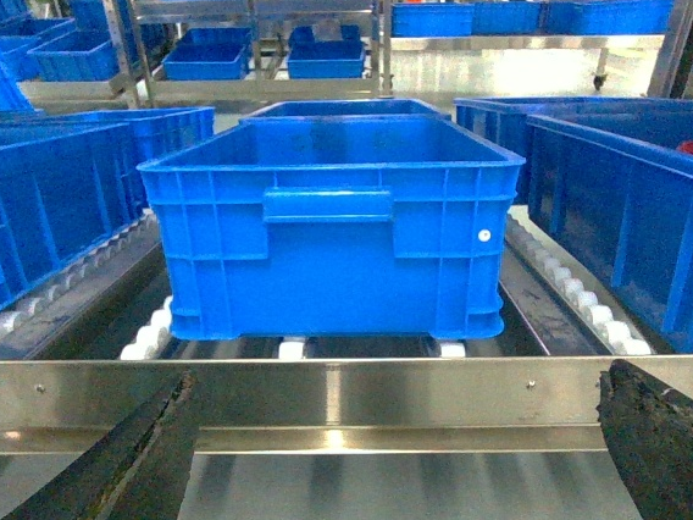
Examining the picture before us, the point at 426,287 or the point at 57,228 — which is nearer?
the point at 426,287

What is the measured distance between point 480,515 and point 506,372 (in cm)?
38.9

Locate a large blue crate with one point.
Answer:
[332, 225]

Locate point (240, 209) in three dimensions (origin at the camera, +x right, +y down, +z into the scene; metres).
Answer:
(-0.084, -0.040, 0.394)

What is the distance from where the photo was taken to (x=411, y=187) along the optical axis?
1.254 ft

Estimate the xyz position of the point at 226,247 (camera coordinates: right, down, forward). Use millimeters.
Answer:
(-100, -10, 411)

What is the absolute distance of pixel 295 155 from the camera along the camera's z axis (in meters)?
0.815

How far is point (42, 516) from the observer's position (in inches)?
2.45

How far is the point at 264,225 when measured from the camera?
395 mm

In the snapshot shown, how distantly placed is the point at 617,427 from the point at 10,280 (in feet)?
1.942

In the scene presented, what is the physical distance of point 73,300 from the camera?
0.531 m

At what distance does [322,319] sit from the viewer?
0.436 meters

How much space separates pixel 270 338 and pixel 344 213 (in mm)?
164

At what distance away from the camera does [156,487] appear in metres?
0.078

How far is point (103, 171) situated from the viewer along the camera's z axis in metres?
0.732

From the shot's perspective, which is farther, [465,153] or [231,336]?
[465,153]

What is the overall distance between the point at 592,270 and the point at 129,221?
687mm
